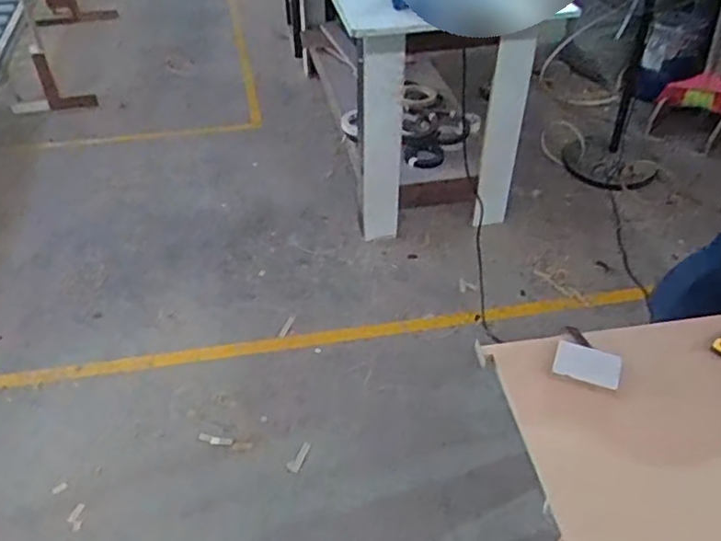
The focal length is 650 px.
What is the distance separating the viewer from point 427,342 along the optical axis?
207.4 cm

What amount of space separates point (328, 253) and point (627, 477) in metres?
1.61

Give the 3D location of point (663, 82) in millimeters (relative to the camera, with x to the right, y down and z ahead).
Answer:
(1170, -726, 2510)

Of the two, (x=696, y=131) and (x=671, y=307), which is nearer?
(x=671, y=307)

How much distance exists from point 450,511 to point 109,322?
1.28m

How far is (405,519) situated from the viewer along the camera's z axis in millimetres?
1659

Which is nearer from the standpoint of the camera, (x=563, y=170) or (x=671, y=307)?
(x=671, y=307)

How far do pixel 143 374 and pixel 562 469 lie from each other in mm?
1492

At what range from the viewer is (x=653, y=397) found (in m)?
0.91

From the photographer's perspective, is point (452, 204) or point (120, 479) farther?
point (452, 204)

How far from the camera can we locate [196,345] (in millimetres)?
2198

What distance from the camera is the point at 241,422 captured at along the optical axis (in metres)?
1.89

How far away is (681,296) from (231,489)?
120.1 centimetres

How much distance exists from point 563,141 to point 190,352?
1.55 metres

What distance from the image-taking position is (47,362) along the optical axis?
211.6 cm

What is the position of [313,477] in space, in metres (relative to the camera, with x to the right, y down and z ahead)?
(-0.127, 0.558, 1.746)

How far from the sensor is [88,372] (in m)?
2.04

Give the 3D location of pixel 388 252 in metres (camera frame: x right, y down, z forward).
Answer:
(0.101, -0.065, 2.343)

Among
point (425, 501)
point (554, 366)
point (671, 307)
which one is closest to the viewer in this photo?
point (554, 366)

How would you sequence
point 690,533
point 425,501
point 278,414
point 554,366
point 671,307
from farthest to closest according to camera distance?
point 278,414 → point 425,501 → point 671,307 → point 554,366 → point 690,533

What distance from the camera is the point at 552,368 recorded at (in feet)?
3.11

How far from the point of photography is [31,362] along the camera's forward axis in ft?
6.96

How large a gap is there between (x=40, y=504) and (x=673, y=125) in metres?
2.50
